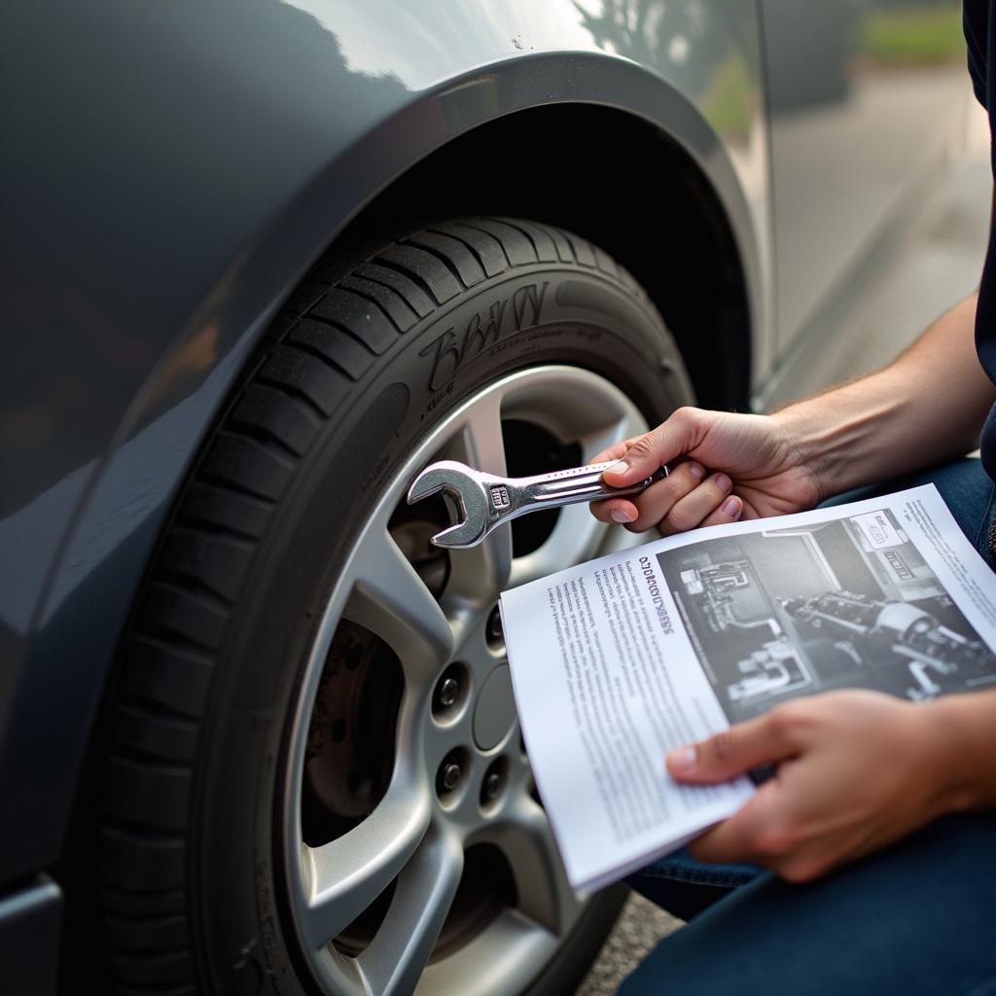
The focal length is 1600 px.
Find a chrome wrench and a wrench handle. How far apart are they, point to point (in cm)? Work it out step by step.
Chrome wrench: at (510, 496), depth ≈ 104.0 cm
Wrench handle: at (576, 486), depth ≈ 106.3 cm
Difference across the image ≈ 4.4 cm
Depth difference = 106.3 - 104.0 = 2.3 cm
Straight-line distance = √(difference across the image² + depth difference²) = √(4.4² + 2.3²) = 5.0 cm
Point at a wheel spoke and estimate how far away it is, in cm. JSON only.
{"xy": [496, 548], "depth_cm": 111.6}
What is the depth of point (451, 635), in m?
1.072
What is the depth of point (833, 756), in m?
0.865
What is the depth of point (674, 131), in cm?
121.1
